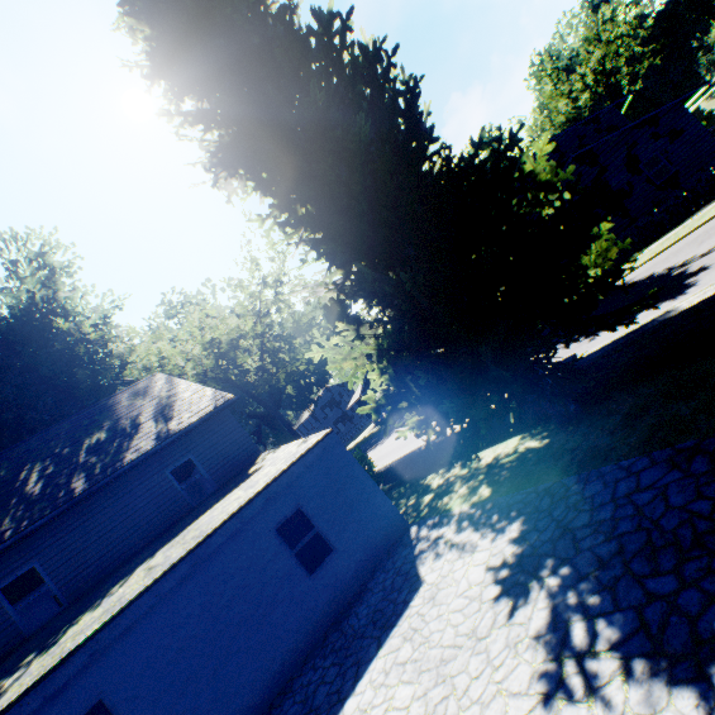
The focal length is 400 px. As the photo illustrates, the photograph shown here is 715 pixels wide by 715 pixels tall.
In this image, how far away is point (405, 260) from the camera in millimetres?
9955

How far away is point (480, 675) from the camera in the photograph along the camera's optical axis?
15.7ft

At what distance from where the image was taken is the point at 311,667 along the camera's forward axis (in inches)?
319

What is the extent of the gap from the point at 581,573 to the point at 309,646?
6.61 m

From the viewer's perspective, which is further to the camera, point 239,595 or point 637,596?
point 239,595

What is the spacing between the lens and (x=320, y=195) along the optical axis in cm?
880

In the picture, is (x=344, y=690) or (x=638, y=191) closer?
(x=344, y=690)

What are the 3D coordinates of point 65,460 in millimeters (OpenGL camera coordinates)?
(-10452, -3683, -14352)

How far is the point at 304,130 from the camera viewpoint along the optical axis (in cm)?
870

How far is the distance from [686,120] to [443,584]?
2825 cm

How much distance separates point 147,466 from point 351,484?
7.38 metres

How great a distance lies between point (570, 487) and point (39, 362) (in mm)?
25906

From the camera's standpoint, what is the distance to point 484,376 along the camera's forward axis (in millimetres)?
8347

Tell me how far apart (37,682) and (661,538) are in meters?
9.84

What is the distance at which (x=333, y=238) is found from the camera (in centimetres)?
945

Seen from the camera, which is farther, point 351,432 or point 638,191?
point 351,432

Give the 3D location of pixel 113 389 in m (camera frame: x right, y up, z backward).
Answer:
(-15.04, -1.98, -24.86)

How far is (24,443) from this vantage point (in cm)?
1641

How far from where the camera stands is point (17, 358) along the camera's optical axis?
21914 millimetres

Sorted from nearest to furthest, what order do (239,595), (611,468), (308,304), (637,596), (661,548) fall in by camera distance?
(637,596) → (661,548) → (611,468) → (239,595) → (308,304)

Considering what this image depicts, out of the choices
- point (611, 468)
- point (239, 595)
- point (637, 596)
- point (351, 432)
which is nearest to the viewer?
point (637, 596)

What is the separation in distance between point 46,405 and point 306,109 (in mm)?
21248

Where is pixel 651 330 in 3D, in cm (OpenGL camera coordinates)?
(607, 54, -840)
